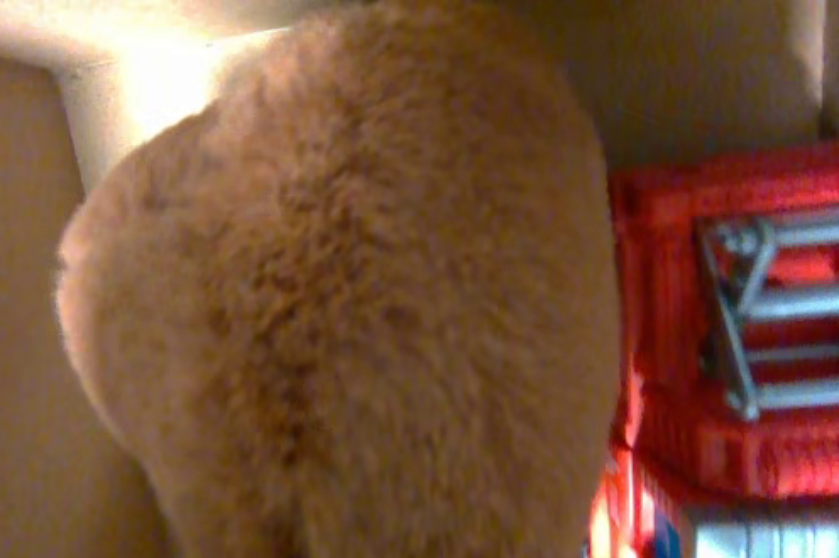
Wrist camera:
In the end effector's own frame, reaching the brown plush toy takes a move of 0.5 cm left, 4.4 cm up and 1.2 cm back.
Relative to the end effector, the red toy truck falls on the right.
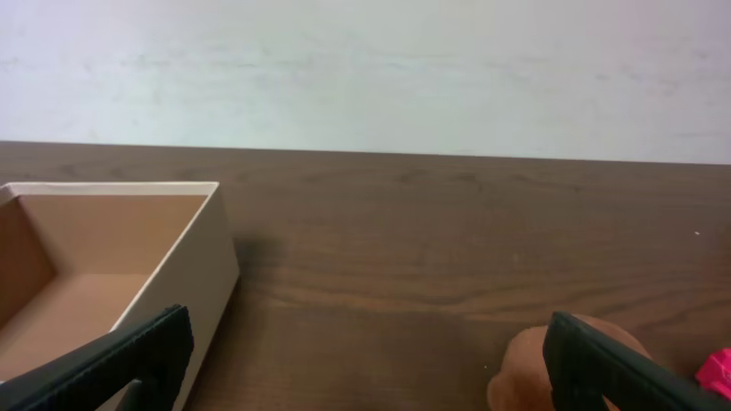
In the end effector's own frame, reaching the brown plush toy takes a move of 9.1 cm right, 11.6 cm down and 7.9 cm forward.
